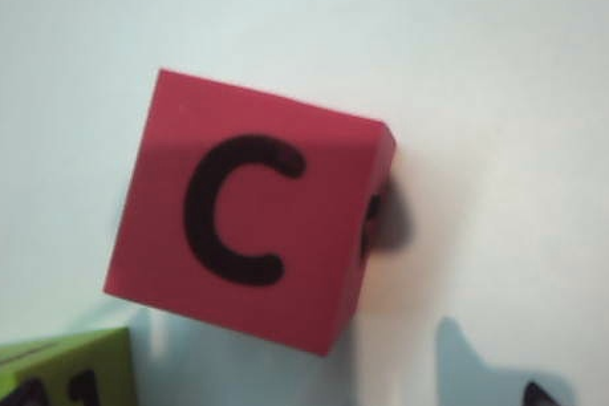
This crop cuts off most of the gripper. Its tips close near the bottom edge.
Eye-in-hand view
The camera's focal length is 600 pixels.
Find: distance between gripper tips and the red block. I need it in millimetres. Answer in JSON.
=> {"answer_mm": 41}
